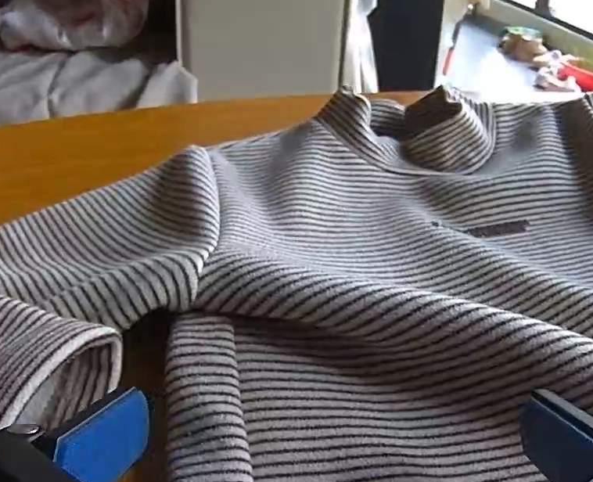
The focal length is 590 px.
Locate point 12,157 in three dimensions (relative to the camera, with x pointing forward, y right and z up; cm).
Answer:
(35.1, -18.7, 5.5)

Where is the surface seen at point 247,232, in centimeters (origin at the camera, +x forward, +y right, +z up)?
(24.0, -2.0, 0.4)

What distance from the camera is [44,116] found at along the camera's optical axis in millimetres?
747

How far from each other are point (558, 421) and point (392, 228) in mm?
154

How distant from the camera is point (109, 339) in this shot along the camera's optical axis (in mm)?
170

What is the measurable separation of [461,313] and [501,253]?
6.9 cm

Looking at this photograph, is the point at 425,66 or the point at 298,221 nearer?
the point at 298,221

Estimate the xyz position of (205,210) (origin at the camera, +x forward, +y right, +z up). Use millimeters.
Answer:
(246, -39, 13)

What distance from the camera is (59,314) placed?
192 mm

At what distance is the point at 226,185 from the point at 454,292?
4.58 inches

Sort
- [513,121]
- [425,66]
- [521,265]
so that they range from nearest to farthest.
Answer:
1. [521,265]
2. [513,121]
3. [425,66]

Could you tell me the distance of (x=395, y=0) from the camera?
1258 millimetres

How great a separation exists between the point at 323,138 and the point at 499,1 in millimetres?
3686

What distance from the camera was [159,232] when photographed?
246 mm

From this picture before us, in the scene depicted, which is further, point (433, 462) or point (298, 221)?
point (298, 221)

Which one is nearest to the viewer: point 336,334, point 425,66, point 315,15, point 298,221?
point 336,334

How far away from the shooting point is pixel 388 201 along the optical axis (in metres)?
0.277

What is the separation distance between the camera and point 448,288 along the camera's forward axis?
0.219 meters

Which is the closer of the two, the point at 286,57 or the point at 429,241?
the point at 429,241

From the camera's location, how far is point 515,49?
2.886 meters

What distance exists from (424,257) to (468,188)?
0.186 ft

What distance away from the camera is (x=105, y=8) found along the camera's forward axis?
78.9 cm

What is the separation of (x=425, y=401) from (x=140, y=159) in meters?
0.237
